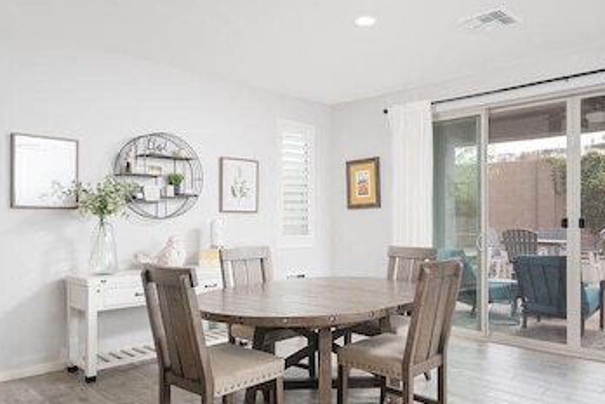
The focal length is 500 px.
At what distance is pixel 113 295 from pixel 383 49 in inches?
113

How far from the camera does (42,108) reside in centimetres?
388

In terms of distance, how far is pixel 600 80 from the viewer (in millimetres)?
4028

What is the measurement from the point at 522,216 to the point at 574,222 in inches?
17.6

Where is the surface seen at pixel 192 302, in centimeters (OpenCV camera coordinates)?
(-48, 44, 217)

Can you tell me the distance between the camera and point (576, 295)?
13.6 ft

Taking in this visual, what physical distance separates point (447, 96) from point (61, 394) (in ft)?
13.7

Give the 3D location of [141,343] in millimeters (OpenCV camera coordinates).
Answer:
(-1390, 1236, 4319)

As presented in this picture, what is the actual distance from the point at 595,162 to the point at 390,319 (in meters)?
2.27

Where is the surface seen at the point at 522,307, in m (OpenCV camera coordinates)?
(2.02, 0.97, 4.52)

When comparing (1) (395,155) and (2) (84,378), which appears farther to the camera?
(1) (395,155)

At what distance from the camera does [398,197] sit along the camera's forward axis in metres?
5.22

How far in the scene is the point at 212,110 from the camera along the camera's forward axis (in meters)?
4.95

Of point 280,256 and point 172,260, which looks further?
point 280,256

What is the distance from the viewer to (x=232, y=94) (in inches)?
201

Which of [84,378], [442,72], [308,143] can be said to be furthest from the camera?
[308,143]

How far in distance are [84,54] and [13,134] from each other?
87cm

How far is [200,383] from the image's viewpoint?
223 centimetres

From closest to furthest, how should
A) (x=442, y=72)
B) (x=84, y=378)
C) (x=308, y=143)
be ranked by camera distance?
1. (x=84, y=378)
2. (x=442, y=72)
3. (x=308, y=143)

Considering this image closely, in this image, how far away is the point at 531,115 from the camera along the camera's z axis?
4.54m

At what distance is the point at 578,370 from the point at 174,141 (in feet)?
12.6

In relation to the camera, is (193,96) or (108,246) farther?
(193,96)

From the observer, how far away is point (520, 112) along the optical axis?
4595mm
